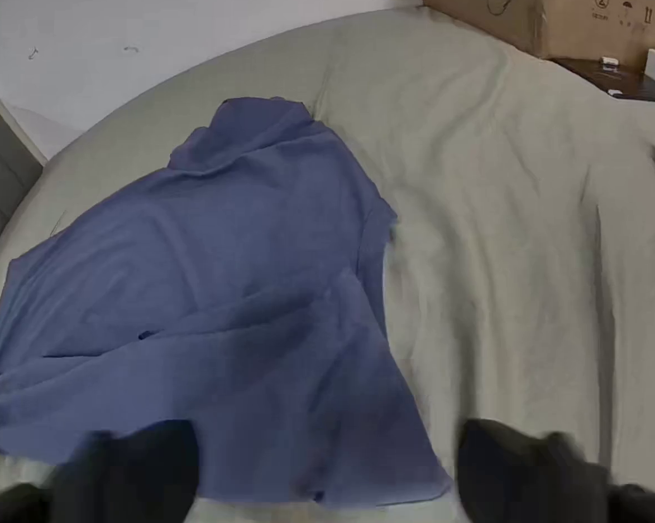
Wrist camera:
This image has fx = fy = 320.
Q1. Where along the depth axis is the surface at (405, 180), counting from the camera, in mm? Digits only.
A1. 266

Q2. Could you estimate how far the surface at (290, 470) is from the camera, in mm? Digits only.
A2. 146

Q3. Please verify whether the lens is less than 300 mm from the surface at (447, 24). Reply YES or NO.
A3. NO.

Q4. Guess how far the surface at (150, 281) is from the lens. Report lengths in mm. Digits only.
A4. 267

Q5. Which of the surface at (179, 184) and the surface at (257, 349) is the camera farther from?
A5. surface at (179, 184)

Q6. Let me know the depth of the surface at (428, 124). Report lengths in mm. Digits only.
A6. 315

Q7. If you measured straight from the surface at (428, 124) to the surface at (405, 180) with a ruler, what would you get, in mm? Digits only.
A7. 102

